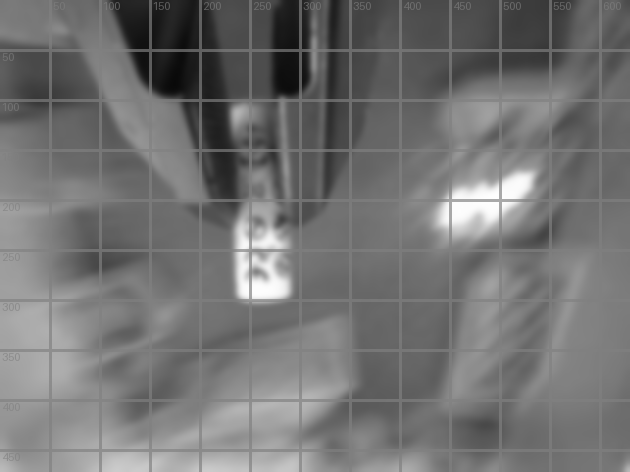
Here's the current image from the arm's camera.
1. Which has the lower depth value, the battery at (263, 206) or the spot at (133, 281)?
battery at (263, 206)
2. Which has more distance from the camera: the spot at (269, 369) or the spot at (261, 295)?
spot at (269, 369)
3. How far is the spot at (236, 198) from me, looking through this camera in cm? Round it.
9
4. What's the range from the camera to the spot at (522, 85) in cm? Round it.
11
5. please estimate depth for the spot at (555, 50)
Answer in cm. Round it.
11
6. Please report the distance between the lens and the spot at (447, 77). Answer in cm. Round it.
11
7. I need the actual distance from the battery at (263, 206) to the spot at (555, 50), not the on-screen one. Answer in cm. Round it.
9
